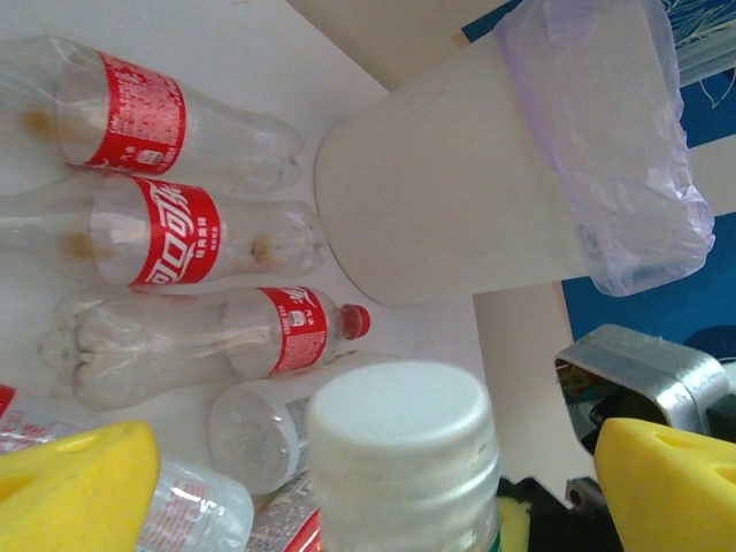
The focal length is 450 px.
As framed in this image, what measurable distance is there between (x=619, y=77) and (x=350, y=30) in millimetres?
378

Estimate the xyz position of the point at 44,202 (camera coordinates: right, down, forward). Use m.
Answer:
(-0.152, -0.034, 0.210)

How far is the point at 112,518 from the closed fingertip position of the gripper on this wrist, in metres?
0.050

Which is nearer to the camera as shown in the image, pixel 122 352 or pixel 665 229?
pixel 122 352

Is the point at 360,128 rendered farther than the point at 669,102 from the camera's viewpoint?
Yes

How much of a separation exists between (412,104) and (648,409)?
0.346m

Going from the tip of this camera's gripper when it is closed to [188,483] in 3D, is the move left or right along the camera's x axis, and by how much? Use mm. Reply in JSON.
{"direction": "left", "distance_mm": 89}

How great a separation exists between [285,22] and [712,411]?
511mm

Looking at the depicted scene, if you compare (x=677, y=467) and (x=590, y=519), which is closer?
(x=677, y=467)

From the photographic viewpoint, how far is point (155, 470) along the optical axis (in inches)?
3.72

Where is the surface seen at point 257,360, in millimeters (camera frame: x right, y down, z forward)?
(-71, 54, 287)

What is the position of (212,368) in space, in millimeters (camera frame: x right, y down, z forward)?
(-94, 56, 272)

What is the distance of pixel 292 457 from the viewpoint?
268 mm

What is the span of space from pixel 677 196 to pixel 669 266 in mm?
71

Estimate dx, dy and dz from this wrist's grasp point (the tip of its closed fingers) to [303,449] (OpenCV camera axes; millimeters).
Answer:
(-42, 72, 183)

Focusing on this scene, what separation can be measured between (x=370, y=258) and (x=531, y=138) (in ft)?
0.602

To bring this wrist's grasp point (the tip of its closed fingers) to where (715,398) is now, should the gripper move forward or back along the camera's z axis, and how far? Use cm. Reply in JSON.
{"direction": "forward", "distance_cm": 2.2}

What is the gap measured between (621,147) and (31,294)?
35.5 cm

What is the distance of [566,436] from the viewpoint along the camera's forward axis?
0.693 metres

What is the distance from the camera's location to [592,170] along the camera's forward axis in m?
0.299

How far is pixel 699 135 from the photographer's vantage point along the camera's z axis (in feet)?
2.158

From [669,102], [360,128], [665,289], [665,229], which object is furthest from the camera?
[665,289]

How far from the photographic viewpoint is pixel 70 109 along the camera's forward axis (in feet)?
0.733

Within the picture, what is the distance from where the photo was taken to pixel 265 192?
370mm

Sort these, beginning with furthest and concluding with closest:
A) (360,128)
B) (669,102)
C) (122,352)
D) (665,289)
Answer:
(665,289), (360,128), (669,102), (122,352)

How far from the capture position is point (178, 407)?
0.935ft

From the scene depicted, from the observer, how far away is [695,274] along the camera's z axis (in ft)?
2.082
